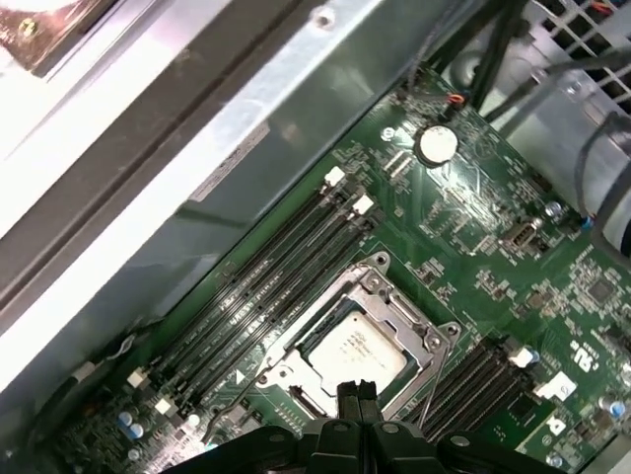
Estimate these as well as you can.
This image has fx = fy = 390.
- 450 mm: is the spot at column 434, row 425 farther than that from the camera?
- No.
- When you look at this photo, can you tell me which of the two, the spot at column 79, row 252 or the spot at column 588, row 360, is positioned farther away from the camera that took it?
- The spot at column 588, row 360 lies farther out.
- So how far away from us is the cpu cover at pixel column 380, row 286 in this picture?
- 210 mm.
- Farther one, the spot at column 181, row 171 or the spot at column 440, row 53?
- The spot at column 440, row 53 lies farther out.
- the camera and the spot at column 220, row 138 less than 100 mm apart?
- Yes.
